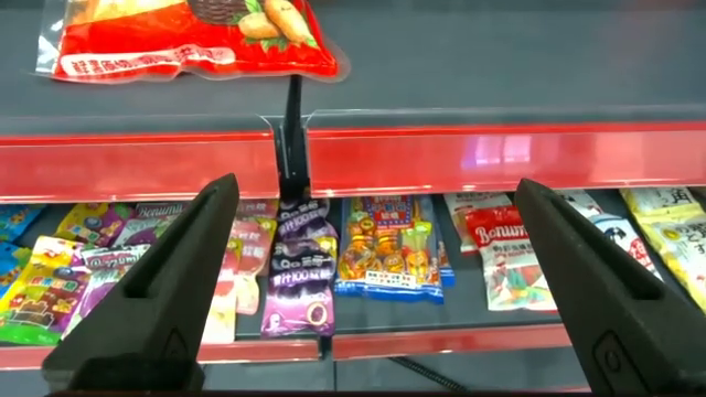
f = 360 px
whats closer to the camera pixel column 99, row 163 or pixel column 630, row 277
=> pixel column 630, row 277
distance from camera to pixel column 500, row 93, in millimetres? Just the number.
=> 210
closest to cam between pixel column 17, row 304 and pixel column 34, row 49?
=> pixel column 34, row 49
Compared to pixel column 355, row 282, how much farther from the lens is pixel column 46, row 216, in millimetres? Just the number.
=> 109
Length of the straight line joining pixel column 500, row 93 and pixel column 46, row 216, in millimetres? Just the number.
=> 746
